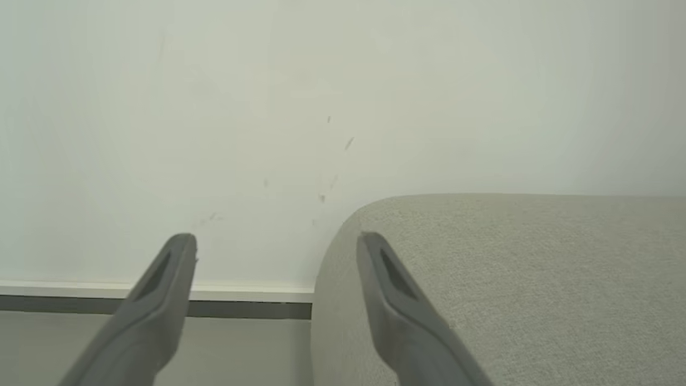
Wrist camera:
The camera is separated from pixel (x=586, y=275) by 35.4 cm.
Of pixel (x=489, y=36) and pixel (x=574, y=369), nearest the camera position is pixel (x=574, y=369).
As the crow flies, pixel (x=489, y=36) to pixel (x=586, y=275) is 35.5 cm.
